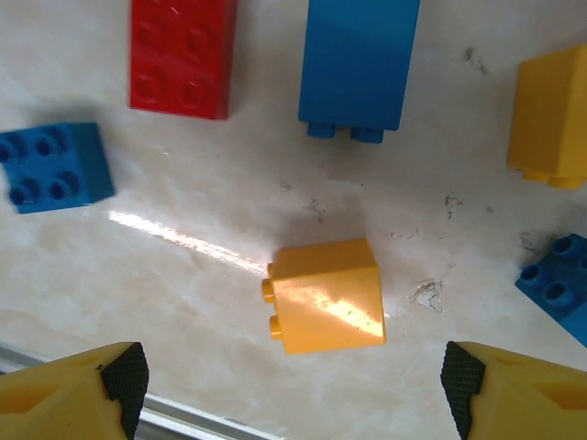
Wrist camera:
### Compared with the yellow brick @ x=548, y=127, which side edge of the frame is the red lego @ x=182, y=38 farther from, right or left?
right

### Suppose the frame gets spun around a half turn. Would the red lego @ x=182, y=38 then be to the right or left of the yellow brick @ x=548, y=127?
right

